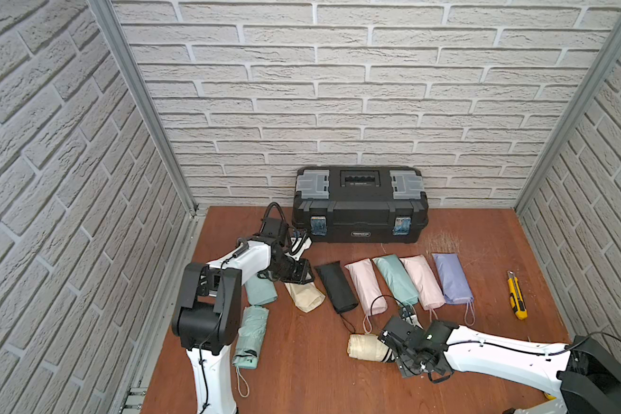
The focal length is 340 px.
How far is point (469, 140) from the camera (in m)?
1.075
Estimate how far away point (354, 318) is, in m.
0.962
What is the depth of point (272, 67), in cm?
89.5
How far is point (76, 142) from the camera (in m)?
0.711
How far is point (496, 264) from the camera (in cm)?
108.1
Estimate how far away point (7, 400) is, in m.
0.574
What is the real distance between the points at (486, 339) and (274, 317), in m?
0.589
